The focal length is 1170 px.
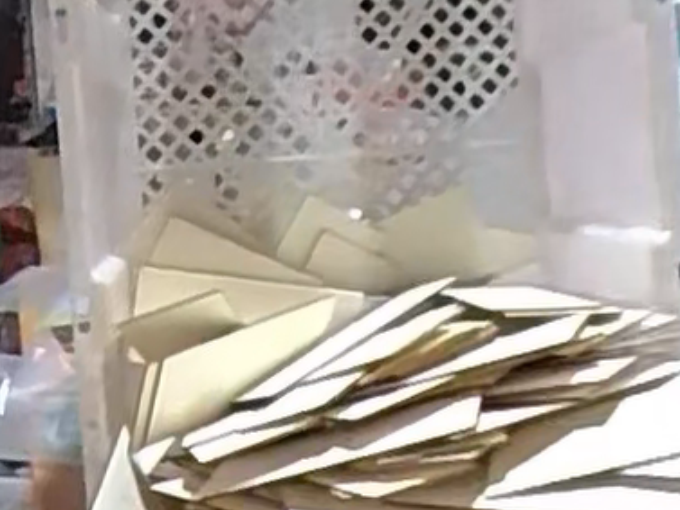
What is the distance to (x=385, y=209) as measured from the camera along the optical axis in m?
0.857

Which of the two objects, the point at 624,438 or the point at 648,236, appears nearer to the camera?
the point at 624,438

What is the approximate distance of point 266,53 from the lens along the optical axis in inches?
33.10

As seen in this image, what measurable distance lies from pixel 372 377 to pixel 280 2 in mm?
306

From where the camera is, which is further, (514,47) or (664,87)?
(514,47)

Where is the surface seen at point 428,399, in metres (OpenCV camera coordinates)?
(0.045, 0.075, 0.632)

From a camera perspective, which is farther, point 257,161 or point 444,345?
point 257,161

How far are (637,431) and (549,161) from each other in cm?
27.7

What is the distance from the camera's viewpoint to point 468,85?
0.867m

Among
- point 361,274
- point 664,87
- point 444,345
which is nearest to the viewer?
point 444,345

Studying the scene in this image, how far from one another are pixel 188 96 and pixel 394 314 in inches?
8.40

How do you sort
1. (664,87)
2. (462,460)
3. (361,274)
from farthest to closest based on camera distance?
(361,274), (664,87), (462,460)

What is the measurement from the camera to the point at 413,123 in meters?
0.854

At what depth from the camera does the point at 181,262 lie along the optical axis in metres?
0.772

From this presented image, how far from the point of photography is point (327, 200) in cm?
80.2

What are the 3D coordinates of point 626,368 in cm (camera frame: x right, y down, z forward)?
(14.6, 5.8, 63.4)

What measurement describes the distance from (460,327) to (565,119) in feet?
0.694

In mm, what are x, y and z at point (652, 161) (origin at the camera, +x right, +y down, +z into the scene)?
(198, -61, 783)

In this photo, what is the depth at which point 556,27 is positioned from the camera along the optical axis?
2.668 feet

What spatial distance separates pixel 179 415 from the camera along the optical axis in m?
0.693

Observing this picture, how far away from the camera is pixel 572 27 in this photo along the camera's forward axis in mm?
792

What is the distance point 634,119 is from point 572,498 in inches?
10.97

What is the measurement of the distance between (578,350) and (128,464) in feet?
0.847
